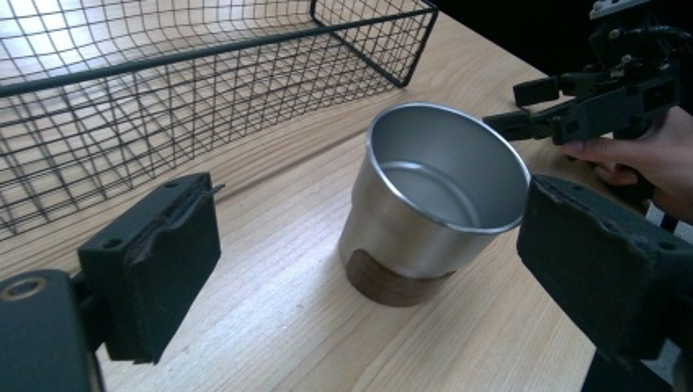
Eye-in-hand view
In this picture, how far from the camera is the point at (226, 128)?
It's about 256 mm away.

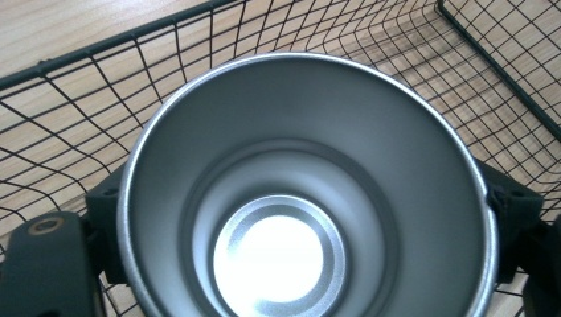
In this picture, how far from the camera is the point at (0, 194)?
It's about 144 mm away.

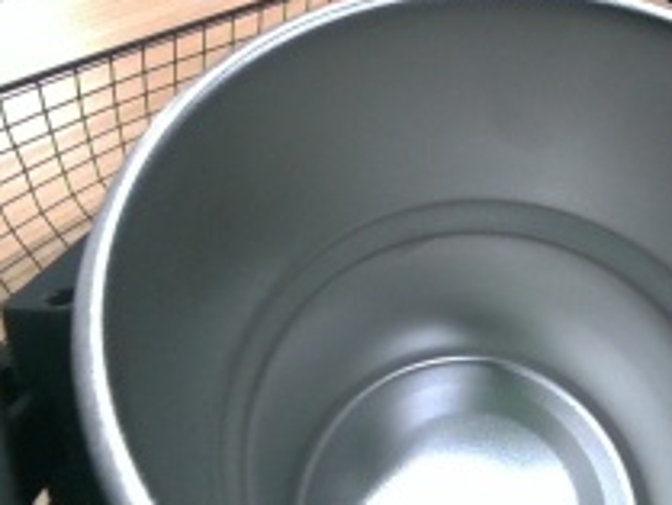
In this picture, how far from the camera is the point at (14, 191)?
It's about 338 mm away.

